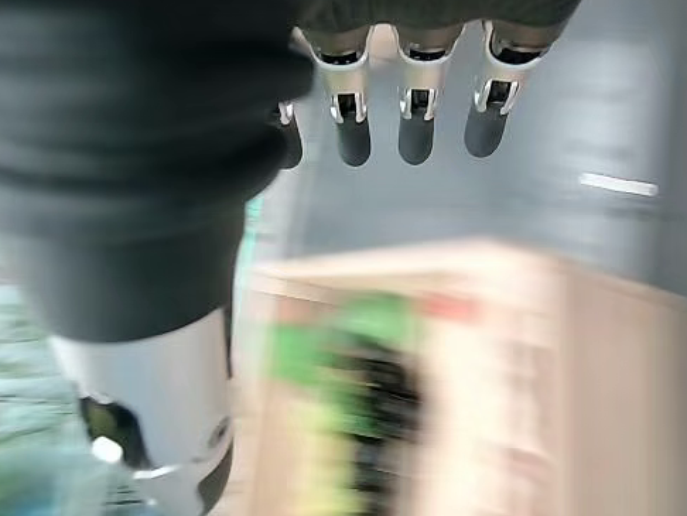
**Question:** whats closer to the camera the spot at pixel (232, 120) or the spot at pixel (173, 503)
**Answer:** Going with the spot at pixel (232, 120).

**Question:** How much further from the lens than the spot at pixel (34, 45) is the spot at pixel (170, 433)? In centimetres, please.
**Answer:** About 4.9 cm further away.

**Question:** Along the camera's optical axis, how much farther is the spot at pixel (328, 24) than the spot at pixel (242, 183)? In centimetres, please.
**Answer:** Around 2.8 cm deeper.

**Question:** How distant is the spot at pixel (34, 45) from the spot at pixel (308, 69)? In centimetres, please.
**Answer:** The distance is about 3.5 cm.

**Question:** distance from camera to the spot at pixel (308, 69)? In centimetres, please.
**Answer:** About 6.6 cm from the camera.

**Question:** What is the distance between the spot at pixel (173, 503) and the spot at pixel (170, 433), measured point to point? In centimetres, please.
**Answer:** roughly 3.2 cm

